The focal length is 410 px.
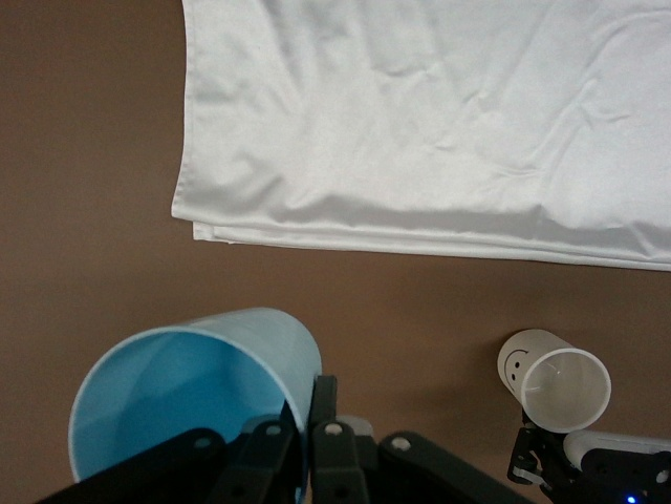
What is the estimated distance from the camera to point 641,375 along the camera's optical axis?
50.6 centimetres

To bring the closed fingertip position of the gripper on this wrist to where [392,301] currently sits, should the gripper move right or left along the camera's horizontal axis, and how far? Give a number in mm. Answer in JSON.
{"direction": "right", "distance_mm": 78}

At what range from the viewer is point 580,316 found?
0.500 m

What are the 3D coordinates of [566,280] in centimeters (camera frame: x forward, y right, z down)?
(49.5, 27.9, 3.0)

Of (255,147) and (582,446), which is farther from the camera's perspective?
(255,147)

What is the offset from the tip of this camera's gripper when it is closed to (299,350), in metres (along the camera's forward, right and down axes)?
(-0.003, -0.005, -0.025)

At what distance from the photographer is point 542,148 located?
47.5 cm

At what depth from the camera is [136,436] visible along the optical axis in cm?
14.8

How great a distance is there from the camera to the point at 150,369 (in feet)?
0.521

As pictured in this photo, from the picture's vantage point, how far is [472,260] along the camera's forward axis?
49.7 centimetres

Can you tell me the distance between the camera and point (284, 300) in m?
0.516

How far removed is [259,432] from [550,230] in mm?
466

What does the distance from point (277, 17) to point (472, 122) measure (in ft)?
0.848

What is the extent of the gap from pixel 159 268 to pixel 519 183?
45.8 cm

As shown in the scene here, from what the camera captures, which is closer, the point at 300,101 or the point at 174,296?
the point at 300,101

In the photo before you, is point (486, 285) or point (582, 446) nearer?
point (582, 446)

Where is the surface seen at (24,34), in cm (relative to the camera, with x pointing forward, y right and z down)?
(49.0, -38.0, -26.9)

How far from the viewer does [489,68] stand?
1.534 feet

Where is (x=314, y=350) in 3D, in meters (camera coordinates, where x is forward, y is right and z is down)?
(0.186, -0.011, 0.043)

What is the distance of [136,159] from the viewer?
0.503m

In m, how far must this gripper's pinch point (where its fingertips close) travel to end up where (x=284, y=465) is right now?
0.060

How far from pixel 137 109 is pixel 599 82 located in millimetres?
547

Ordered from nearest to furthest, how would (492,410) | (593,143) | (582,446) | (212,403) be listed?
(212,403) < (582,446) < (593,143) < (492,410)

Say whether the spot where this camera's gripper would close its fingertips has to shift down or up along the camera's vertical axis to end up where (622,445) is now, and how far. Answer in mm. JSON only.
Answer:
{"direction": "down", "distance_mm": 90}

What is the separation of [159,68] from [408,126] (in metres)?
0.307

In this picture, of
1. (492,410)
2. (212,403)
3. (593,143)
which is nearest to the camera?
(212,403)

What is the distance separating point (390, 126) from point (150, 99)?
0.964 ft
